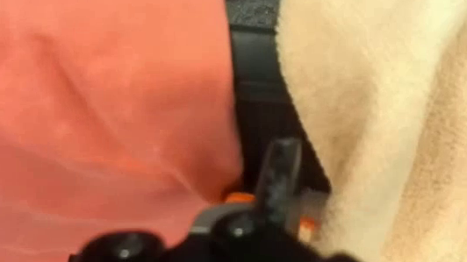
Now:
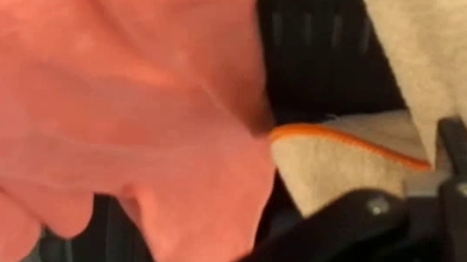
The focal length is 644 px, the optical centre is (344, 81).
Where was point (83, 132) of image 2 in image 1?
[56, 209]
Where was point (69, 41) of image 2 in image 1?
[47, 129]
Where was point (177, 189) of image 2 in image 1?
hidden
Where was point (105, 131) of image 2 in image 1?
[79, 209]
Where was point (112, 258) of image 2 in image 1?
out of view
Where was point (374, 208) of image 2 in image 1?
on the gripper
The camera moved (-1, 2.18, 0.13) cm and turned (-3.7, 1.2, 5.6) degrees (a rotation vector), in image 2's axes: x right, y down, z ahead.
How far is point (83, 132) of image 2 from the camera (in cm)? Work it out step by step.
In image 1: (56, 209)
Lens distortion: small
Corrected for the turn = (56, 209) rotated by (3.7, -1.2, -5.6) degrees = (55, 195)
Shift in y = 195 - 132 = 63 px
Pixels from centre = 195 - 81 = 114 px
Depth = (focal length · move down - pixels from centre · move ahead) / shift = (644 · 2.18 - 114 · 0.13) / 63 = (1403.92 - 14.82) / 63 = 1389.1 / 63 = 22.0 cm
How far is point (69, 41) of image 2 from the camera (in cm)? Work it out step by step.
In image 1: (47, 129)
Lens distortion: small
Corrected for the turn = (47, 129) rotated by (3.7, -1.2, -5.6) degrees = (36, 117)
Shift in y = 117 - 41 = 76 px
Pixels from centre = 117 - 81 = 36 px
Depth = (focal length · move down - pixels from centre · move ahead) / shift = (644 · 2.18 - 36 · 0.13) / 76 = (1403.92 - 4.68) / 76 = 1399.24 / 76 = 18.4 cm
